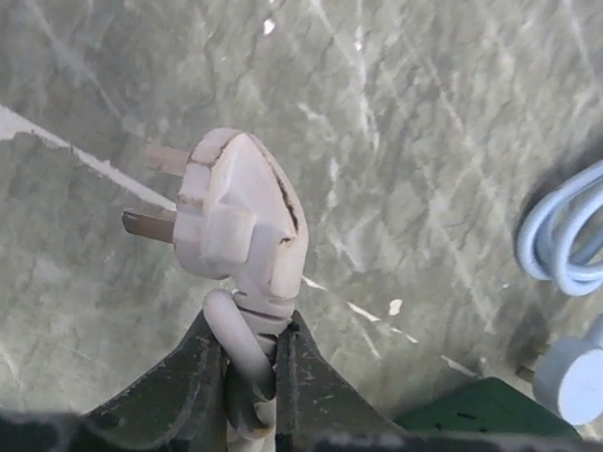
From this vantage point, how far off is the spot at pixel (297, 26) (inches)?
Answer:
7.8 inches
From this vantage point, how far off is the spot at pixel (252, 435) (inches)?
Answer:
4.5 inches
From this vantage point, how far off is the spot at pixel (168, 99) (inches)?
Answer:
7.3 inches
